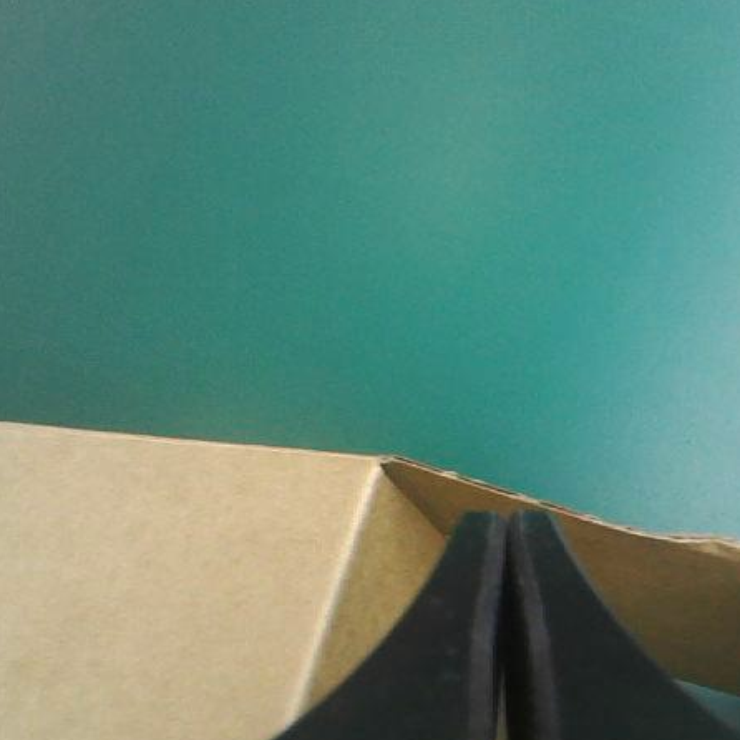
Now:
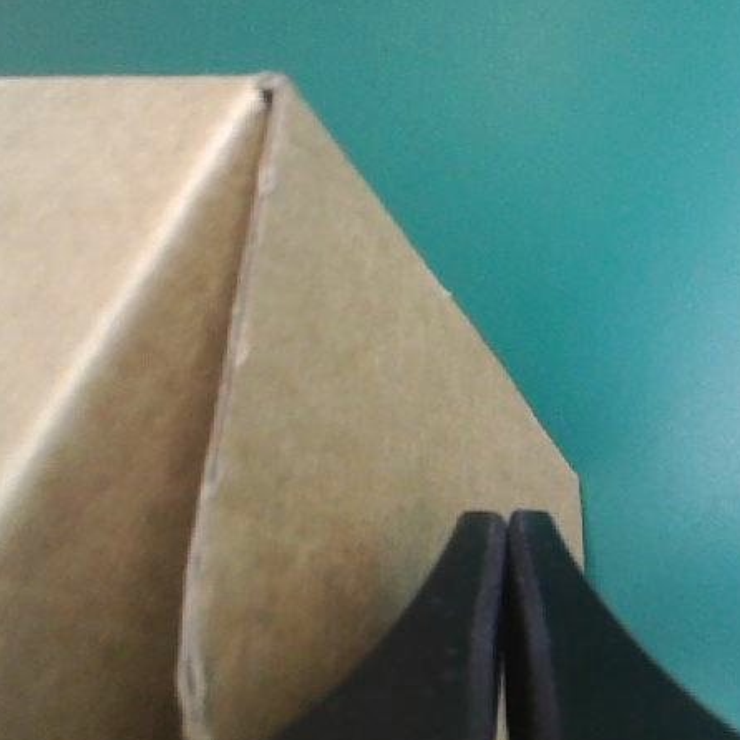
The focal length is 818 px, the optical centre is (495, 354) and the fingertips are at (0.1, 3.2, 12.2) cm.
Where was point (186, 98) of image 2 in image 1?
[341, 469]
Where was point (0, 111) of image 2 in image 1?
[226, 468]
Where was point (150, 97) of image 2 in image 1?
[319, 466]
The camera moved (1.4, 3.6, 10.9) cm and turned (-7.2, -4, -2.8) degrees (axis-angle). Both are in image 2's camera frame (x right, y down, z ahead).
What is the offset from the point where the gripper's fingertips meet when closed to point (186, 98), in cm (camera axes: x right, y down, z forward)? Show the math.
Same point in image 1: (341, 469)
Lens distortion: small
Corrected for the turn = (341, 469) rotated by (7.2, 4, 2.8) degrees = (398, 359)
Disparity in y = 359 - 98 = 261 px
Pixels from centre = 359 - 354 = 5 px
Depth = (focal length * move down - pixels from centre * move ahead) / disparity = (818 * 3.6 - 5 * 10.9) / 261 = (2944.8 - 54.5) / 261 = 2890.3 / 261 = 11.1 cm
Right of the camera = (x - centre x) * depth / focal length = (186 - 495) * 11.1 / 818 = -4.2 cm
Down from the camera = (y - centre y) * depth / focal length = (98 - 354) * 11.1 / 818 = -3.5 cm
From the fingertips = (right, down, depth) - fingertips = (-4.2, -3.5, 11.1) - (0.1, 3.2, 12.2) = (-4.3, -6.7, -1.1) cm
If I closed now, would that point be between the fingertips? no
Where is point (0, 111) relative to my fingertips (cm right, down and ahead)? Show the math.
Same point in image 1: (226, 468)
Lens distortion: small
Corrected for the turn = (226, 468) rotated by (7.2, 4, 2.8) degrees = (287, 352)
Disparity in x = 287 - 0 = 287 px
Pixels from centre = 287 - 495 = -208 px
Depth = (focal length * move right - pixels from centre * move ahead) / disparity = (818 * 1.4 - (-208) * 10.9) / 287 = (1145.2 - (-2267.2)) / 287 = 3412.4 / 287 = 11.9 cm
Right of the camera = (x - centre x) * depth / focal length = (0 - 495) * 11.9 / 818 = -7.2 cm
Down from the camera = (y - centre y) * depth / focal length = (111 - 354) * 11.9 / 818 = -3.5 cm
From the fingertips = (right, down, depth) - fingertips = (-7.2, -3.5, 11.9) - (0.1, 3.2, 12.2) = (-7.3, -6.7, -0.3) cm
If I closed now, would that point be between the fingertips? no
